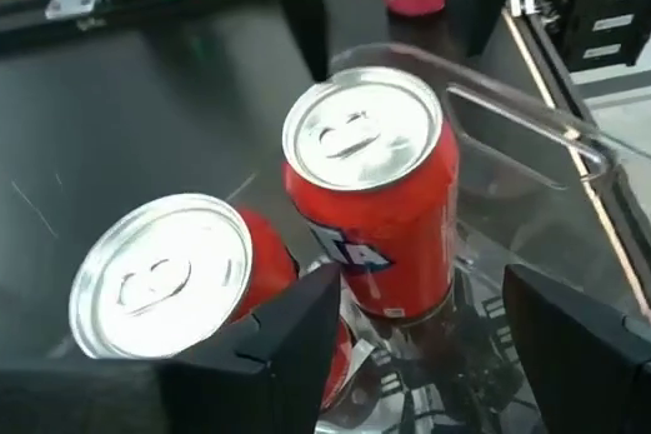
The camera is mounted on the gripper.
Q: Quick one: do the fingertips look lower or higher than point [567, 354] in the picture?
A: The fingertips are higher in the picture.
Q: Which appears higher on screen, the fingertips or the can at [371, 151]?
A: In the picture, the can at [371, 151] appears higher than the fingertips.
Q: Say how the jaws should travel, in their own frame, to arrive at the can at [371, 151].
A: The hand-frame displacement from the fingertips to the can at [371, 151] is 0.014 metres to the left, 0.031 metres up and 0.024 metres forward.
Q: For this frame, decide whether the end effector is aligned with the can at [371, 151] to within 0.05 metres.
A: Yes.
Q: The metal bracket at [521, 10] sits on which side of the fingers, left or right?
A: Aligning the TCP with the metal bracket at [521, 10] requires a shift to the right.
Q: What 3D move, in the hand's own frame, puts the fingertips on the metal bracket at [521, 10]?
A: The fingertips will meet the metal bracket at [521, 10] after a gripper-frame move of 0.107 metres to the right, 0.101 metres up and 0.291 metres forward.
